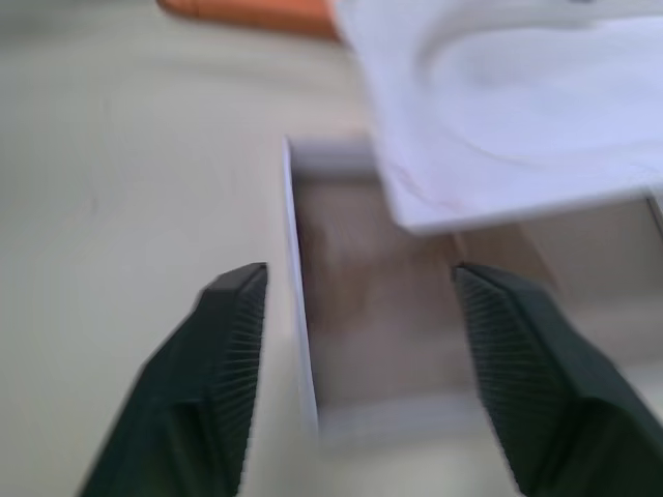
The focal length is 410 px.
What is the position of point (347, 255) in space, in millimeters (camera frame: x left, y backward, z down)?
(-8, -151, 3)

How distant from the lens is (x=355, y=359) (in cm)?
13.5

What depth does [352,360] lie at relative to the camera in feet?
0.440

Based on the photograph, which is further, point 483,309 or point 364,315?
point 364,315

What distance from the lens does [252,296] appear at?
8.4 centimetres

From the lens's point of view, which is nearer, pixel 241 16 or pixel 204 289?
pixel 204 289

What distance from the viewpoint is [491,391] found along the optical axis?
3.13 inches

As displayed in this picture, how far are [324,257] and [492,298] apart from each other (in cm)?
7.9

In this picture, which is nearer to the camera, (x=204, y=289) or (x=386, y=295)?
(x=204, y=289)

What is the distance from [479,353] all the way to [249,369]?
4.8 centimetres

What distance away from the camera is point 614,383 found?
0.196ft

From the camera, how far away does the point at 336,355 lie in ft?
0.440

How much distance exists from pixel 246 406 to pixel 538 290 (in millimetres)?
58

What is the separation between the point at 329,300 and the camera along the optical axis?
143 millimetres

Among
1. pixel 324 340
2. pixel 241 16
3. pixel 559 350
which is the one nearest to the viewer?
pixel 559 350

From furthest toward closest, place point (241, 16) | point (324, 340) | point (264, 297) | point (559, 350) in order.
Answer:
point (241, 16) → point (324, 340) → point (264, 297) → point (559, 350)

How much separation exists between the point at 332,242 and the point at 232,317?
0.085m

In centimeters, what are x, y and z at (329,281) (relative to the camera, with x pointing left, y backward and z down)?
(-0.1, -14.6, 1.2)

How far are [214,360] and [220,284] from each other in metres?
0.022

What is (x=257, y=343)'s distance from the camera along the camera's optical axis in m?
0.083

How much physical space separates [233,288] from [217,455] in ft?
0.096

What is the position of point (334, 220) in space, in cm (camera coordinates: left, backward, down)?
(-0.3, -15.5, -1.1)

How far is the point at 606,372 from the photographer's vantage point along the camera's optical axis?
6.0cm
